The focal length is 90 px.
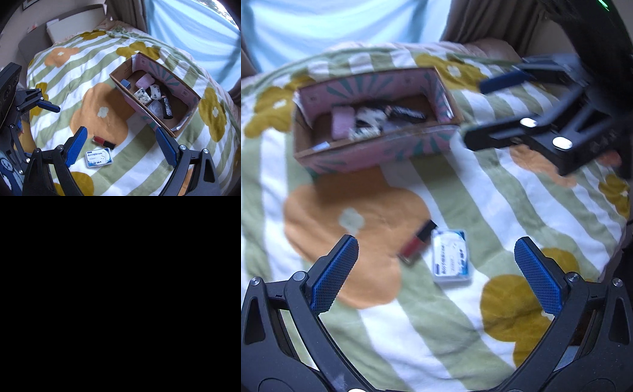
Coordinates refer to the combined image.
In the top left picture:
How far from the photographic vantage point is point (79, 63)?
491mm

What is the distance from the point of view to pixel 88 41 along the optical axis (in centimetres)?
63.2

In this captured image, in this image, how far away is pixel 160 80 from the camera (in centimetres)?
37.1

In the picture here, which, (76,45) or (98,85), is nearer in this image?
(98,85)

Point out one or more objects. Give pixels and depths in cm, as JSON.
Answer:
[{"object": "quilt", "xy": [84, 72], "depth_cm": 46.0}]

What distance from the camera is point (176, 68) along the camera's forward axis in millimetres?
432

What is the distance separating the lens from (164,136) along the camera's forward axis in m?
0.09

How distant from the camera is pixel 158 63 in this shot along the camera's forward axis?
0.32 meters

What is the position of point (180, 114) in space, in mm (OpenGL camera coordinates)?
(237, -45, -311)

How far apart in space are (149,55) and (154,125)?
0.42 m

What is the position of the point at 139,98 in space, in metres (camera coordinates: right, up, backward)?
(0.075, 0.018, -0.358)

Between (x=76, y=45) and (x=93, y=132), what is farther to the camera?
(x=76, y=45)

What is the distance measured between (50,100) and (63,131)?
0.660ft

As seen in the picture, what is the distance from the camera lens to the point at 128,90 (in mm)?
403

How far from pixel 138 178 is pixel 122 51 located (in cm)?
64.6

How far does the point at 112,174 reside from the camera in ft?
0.79

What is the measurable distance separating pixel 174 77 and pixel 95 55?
18.62 inches

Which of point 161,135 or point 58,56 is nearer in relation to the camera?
point 161,135
